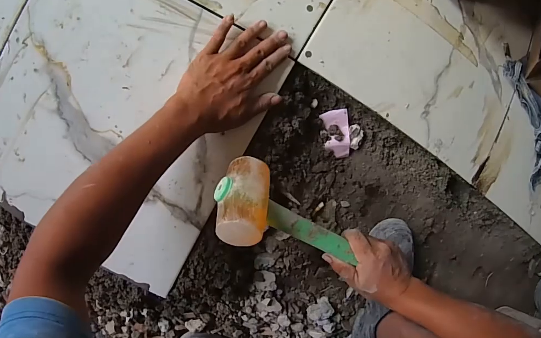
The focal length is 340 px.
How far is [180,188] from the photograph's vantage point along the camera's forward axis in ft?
1.47

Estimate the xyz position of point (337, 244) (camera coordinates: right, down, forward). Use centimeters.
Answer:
(8.4, 9.5, 41.4)

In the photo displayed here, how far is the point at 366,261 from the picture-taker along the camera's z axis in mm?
409

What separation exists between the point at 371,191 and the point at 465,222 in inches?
9.89

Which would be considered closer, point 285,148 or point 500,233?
point 285,148

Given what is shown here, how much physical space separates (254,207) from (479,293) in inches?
26.58

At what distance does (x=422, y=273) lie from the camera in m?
0.62

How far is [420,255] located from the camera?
1.981 ft

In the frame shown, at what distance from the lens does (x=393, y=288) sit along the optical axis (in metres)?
0.41

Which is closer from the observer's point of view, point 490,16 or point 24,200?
point 24,200

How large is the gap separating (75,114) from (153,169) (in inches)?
6.62

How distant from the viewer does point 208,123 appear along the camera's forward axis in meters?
0.39

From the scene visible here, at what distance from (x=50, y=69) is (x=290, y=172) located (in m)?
0.38

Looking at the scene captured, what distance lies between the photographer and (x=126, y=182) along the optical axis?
1.046 ft

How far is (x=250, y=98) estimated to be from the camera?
0.42 m

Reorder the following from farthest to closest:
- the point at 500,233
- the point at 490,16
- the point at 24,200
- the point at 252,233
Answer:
the point at 500,233, the point at 490,16, the point at 24,200, the point at 252,233

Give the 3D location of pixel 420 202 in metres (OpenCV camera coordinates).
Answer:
(0.271, 0.063, 0.567)

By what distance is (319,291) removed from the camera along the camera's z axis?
0.58 m

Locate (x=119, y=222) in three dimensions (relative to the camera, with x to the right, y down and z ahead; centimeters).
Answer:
(-15.8, 5.7, 32.7)

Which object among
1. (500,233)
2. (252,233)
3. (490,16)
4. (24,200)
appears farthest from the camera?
(500,233)

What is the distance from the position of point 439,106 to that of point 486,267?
448 millimetres

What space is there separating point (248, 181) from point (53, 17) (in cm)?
36.2
